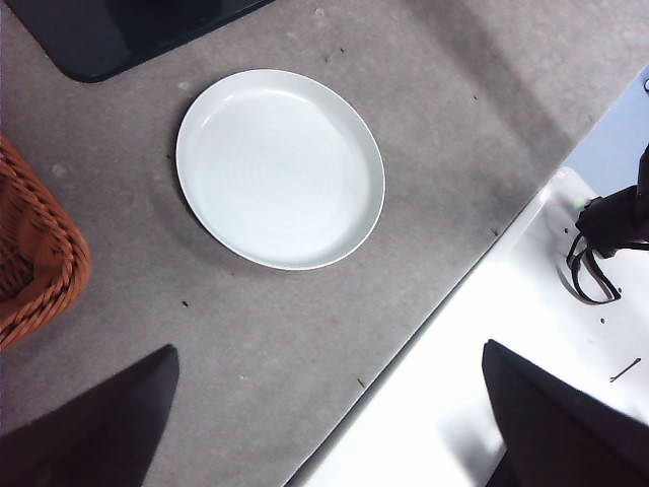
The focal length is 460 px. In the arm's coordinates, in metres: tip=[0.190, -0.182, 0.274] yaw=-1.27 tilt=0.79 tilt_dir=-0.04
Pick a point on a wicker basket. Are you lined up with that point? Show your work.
Wicker basket: at (44, 249)
Where the gripper would land if lowered straight down: (227, 400)
Offset right in the image ≈ -0.127 m
Offset up in the image ≈ 0.087 m
Image right, in the arm's axes = (cos(yaw), sin(yaw)) = (cos(-1.27), sin(-1.27)) = (0.296, -0.955)
Image up, in the arm's axes = (-sin(yaw), cos(yaw)) = (0.955, 0.296)
Move = offset right * image right + offset up * image up = -0.127 * (0.296, -0.955) + 0.087 * (0.955, 0.296) = (0.045, 0.147) m
New position = tip + move = (0.190, -0.182) + (0.045, 0.147) = (0.235, -0.035) m
Distance to move = sqrt(0.045^2 + 0.147^2) = 0.154 m
Lined up (within 0.02 m)? 0.154 >= 0.02, so no
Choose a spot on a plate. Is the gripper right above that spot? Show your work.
Plate: at (282, 178)
Where the gripper would land if lowered straight down: (227, 400)
Offset right in the image ≈ 0.032 m
Offset up in the image ≈ 0.189 m
Image right, in the arm's axes = (cos(yaw), sin(yaw)) = (cos(-1.27), sin(-1.27)) = (0.296, -0.955)
Image up, in the arm's axes = (-sin(yaw), cos(yaw)) = (0.955, 0.296)
Move = offset right * image right + offset up * image up = 0.032 * (0.296, -0.955) + 0.189 * (0.955, 0.296) = (0.190, 0.025) m
New position = tip + move = (0.190, -0.182) + (0.190, 0.025) = (0.380, -0.157) m
Distance to move = sqrt(0.190^2 + 0.025^2) = 0.192 m
Lined up (within 0.02 m)? 0.192 >= 0.02, so no
